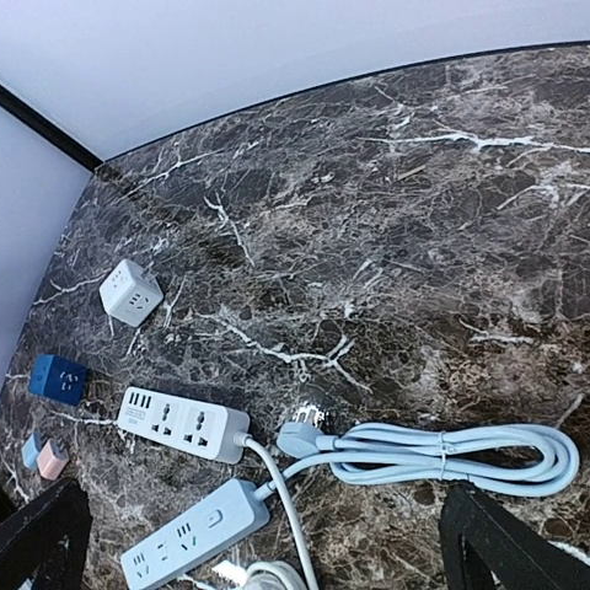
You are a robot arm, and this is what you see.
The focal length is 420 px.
Input: If a marble started at the white socket block seen at (130, 291) and rolled straight toward the right edge of the photo, would it cross the photo's centre line?
Output: Yes.
Input: Which side edge, right or left, could the white power strip seen at (200, 429) reach only after the longer sideways trip?
Output: Right.
Input: Which side should I shove the white power strip seen at (200, 429) from, left or right, so it slides out of the frame across the more distant side edge?
Output: Left.
